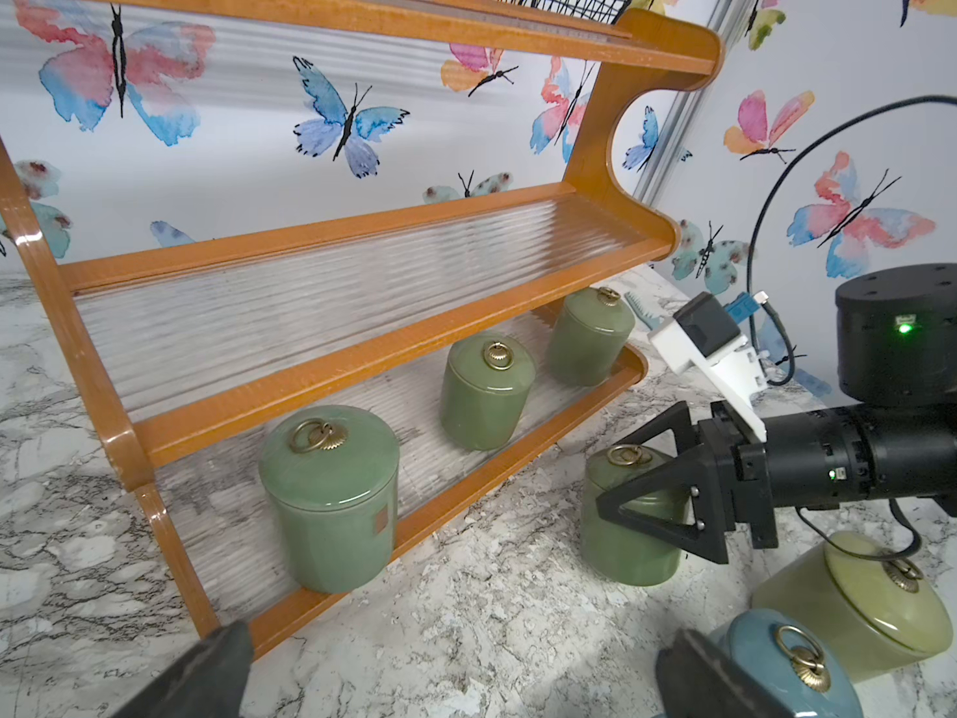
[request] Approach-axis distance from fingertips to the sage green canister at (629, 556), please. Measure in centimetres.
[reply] Around 16.2 centimetres forward.
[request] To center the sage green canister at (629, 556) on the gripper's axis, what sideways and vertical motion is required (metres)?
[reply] Go 0.123 metres to the right and 0.141 metres down.
